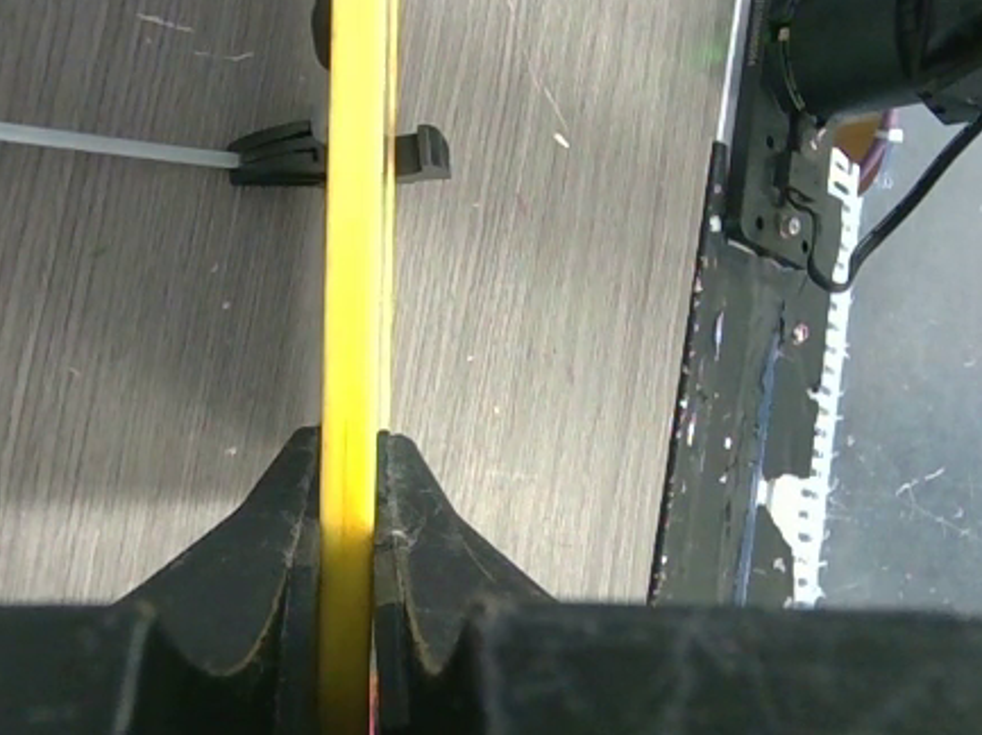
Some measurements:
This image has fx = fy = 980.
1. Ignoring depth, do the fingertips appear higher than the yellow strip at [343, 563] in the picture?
yes
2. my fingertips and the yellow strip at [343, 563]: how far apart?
5.8 centimetres
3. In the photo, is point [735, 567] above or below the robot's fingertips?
below
